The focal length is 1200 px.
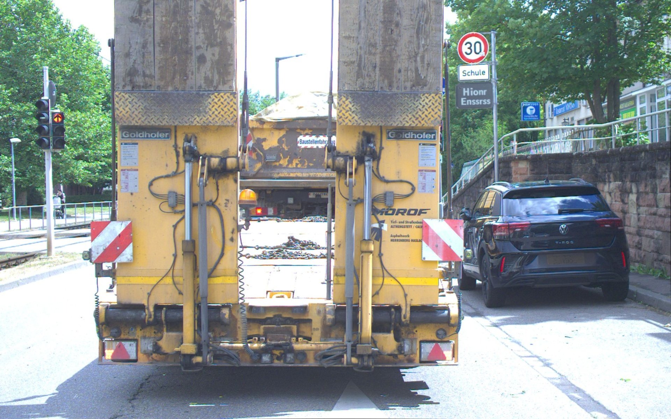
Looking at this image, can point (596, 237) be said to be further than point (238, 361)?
Yes

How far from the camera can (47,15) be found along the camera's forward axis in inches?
2559

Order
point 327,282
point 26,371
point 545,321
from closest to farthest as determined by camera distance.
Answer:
1. point 327,282
2. point 26,371
3. point 545,321

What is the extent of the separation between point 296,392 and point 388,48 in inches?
105

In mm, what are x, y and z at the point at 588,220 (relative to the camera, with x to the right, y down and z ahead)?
(3051, 184, 14296)

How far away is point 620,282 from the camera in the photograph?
14.4 m

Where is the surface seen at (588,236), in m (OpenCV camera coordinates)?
(3.05, 0.37, 14.28)

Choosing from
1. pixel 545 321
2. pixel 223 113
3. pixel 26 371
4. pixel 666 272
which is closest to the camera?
pixel 223 113

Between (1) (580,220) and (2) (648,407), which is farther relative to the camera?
(1) (580,220)

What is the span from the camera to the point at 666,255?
16.7 m

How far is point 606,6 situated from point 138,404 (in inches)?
695

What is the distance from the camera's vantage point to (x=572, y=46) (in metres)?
24.9

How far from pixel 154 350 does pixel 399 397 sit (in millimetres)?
1766

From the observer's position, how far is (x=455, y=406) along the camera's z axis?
839 centimetres

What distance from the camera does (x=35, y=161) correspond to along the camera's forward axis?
6568cm

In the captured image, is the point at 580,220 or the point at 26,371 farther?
the point at 580,220

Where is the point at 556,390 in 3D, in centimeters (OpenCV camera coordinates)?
(169, 139, 905)

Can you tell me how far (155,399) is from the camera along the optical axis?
858cm

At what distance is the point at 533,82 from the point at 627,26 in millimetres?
2476

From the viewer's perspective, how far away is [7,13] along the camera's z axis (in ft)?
212

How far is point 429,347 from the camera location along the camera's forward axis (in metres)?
8.43

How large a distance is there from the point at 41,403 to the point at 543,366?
428 centimetres

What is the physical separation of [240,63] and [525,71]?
18.1 metres
